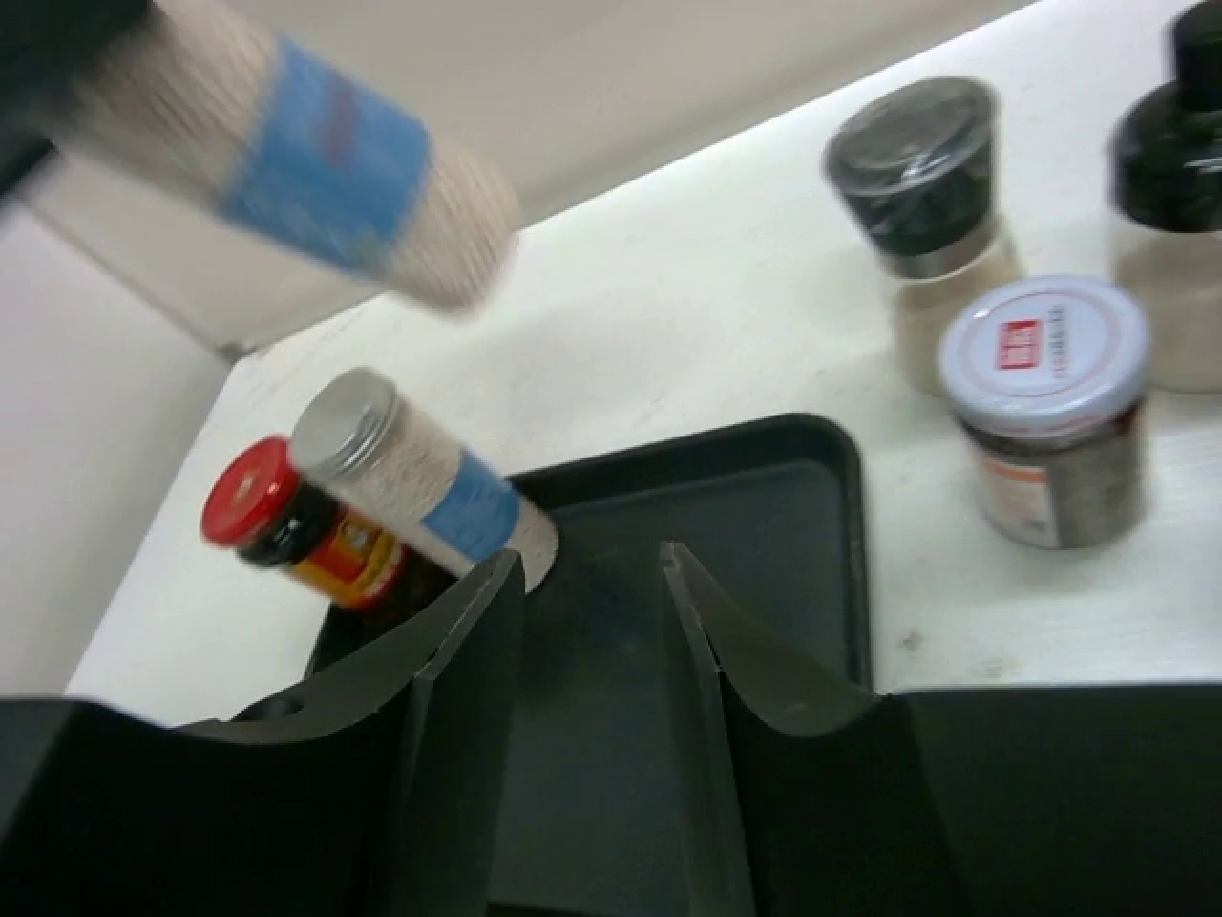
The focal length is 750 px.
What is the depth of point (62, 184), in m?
0.753
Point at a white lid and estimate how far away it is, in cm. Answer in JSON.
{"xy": [1041, 362], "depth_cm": 24.0}
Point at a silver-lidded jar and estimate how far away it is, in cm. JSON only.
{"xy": [363, 440], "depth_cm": 33.6}
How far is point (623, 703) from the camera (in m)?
0.361
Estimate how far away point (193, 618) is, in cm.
61.5
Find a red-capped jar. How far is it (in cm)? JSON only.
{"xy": [281, 524], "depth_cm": 38.0}
